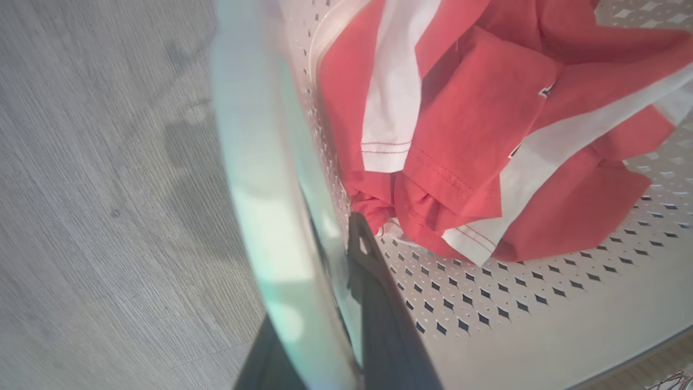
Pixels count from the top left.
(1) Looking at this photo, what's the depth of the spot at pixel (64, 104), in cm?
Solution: 24.9 cm
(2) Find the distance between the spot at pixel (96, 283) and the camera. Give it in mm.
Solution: 307 mm
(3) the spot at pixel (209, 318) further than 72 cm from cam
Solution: Nope
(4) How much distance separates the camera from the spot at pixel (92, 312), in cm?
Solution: 31.7 cm
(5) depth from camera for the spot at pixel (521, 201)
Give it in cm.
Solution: 16.8 cm
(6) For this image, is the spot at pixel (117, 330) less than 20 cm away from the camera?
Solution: Nope
